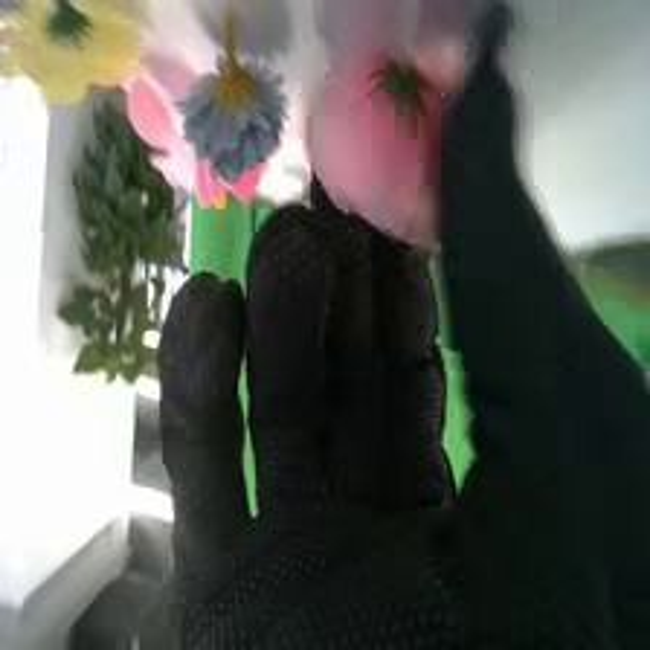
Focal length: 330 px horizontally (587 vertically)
Looking through the camera, the leaves at 123,195 are about 8.3 ft away.
Along the camera's viewing axis, the spot at pixel 50,320 is 8.2 ft out.
In this photo, of the spot at pixel 39,613 and the spot at pixel 4,306, the one closer to the camera is the spot at pixel 4,306.
The spot at pixel 149,282 and the leaves at 123,195 sit about 1.6 ft from each other.
Going straight from the spot at pixel 47,515 to the spot at pixel 91,178 covers 5.3 ft.
The distance of the spot at pixel 50,320 from the spot at pixel 4,306 is about 0.9 ft.
